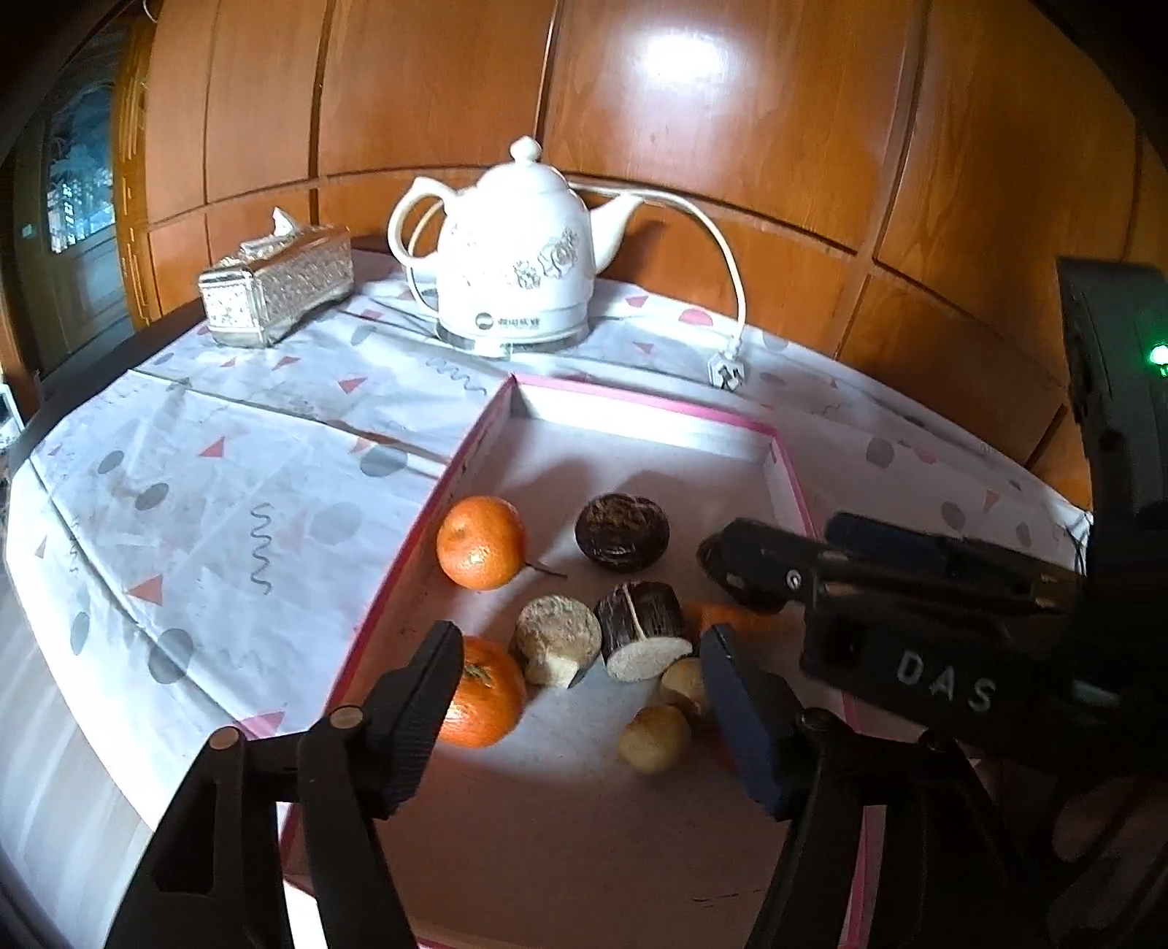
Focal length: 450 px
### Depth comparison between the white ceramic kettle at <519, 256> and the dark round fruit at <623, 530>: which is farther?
white ceramic kettle

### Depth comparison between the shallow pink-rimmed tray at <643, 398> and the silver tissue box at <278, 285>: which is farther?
silver tissue box

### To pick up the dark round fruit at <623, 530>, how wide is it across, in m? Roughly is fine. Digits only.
0.05

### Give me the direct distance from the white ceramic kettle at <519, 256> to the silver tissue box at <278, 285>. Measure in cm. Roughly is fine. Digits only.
27

